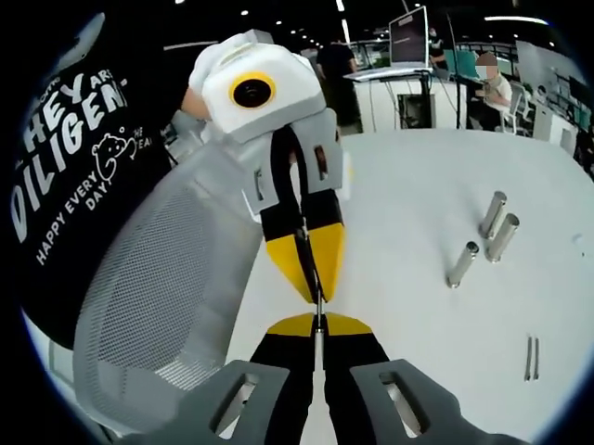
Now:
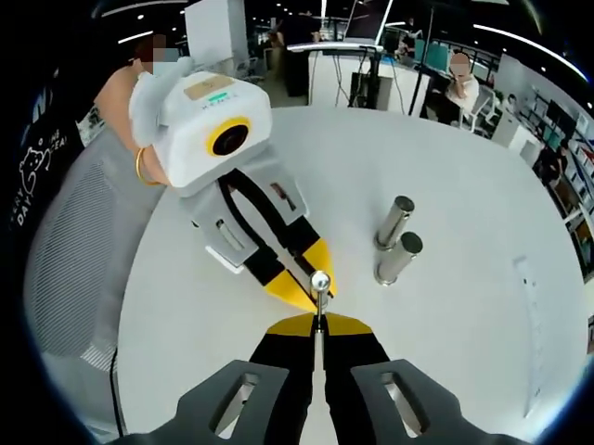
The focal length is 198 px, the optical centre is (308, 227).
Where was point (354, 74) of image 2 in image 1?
[399, 96]
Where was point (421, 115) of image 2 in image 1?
[467, 126]
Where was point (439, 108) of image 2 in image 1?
[481, 117]
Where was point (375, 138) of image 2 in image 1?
[452, 154]
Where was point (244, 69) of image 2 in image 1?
hidden
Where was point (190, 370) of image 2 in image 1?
hidden
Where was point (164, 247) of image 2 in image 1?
hidden
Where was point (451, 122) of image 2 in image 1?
[495, 128]
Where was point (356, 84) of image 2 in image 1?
[403, 106]
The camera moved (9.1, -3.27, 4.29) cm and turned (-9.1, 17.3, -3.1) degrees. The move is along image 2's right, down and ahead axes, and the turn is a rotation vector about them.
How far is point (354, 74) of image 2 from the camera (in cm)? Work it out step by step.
Same point in image 1: (399, 96)
Lens distortion: too large to triangulate
Depth by eye ≈ 141.5 cm
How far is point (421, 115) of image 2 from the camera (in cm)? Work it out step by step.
Same point in image 1: (467, 126)
Lens distortion: too large to triangulate
Depth by eye ≈ 171.0 cm
